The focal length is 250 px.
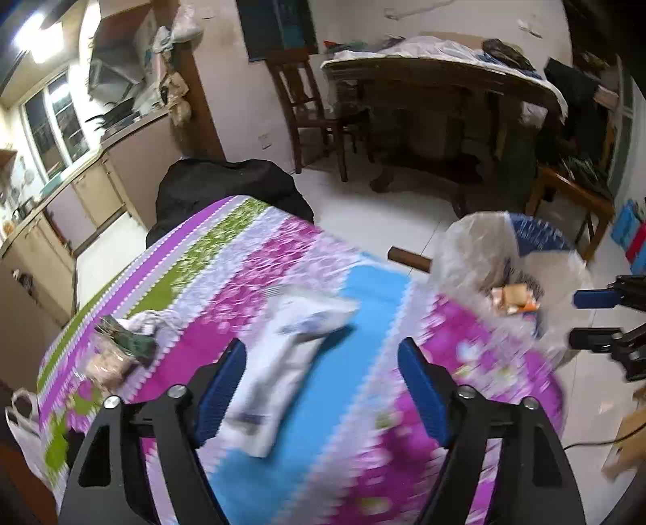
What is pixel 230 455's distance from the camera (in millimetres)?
144

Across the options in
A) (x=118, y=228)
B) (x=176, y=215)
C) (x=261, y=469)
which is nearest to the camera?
(x=261, y=469)

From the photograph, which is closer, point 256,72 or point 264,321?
point 264,321

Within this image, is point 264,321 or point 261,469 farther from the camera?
point 264,321

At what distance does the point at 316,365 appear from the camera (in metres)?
0.191

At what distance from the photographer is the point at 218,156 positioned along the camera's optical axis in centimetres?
124.6

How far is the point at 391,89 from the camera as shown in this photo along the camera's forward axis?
73.1 centimetres

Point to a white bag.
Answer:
(20, 420)

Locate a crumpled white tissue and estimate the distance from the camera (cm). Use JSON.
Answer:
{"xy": [149, 321], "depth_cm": 22.4}

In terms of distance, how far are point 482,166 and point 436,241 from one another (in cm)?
88.1

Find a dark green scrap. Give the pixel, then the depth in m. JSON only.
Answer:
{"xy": [133, 343], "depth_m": 0.199}

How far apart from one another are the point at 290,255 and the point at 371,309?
0.118m

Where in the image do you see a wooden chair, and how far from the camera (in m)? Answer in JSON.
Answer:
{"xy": [307, 109], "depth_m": 1.480}

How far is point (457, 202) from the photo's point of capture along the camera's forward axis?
104.4cm

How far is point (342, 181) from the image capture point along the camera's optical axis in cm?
147.9

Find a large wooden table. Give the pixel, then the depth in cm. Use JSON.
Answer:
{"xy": [444, 105], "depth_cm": 65.1}

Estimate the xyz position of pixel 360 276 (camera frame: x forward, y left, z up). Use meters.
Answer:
(0.248, -0.039, -0.001)

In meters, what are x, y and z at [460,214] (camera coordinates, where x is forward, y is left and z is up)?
(1.060, -0.680, 0.298)

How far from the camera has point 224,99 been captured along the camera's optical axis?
1.053m

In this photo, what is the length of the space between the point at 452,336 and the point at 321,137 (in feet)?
6.303

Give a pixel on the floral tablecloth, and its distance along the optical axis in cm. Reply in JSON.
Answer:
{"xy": [250, 291], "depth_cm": 25.6}

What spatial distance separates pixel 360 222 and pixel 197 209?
0.755 metres

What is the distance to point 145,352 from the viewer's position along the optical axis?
8.01 inches
